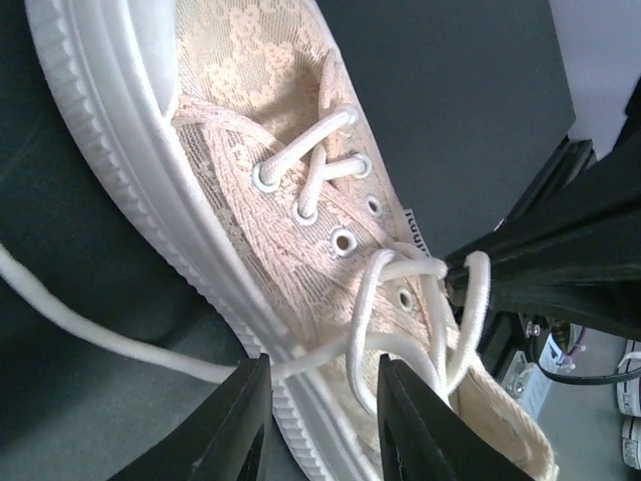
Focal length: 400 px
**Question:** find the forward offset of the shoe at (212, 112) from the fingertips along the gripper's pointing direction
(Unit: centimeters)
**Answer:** roughly 3.5 centimeters

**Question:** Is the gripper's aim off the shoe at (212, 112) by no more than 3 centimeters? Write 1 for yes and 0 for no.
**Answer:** 0

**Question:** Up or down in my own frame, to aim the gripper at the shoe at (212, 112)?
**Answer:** up

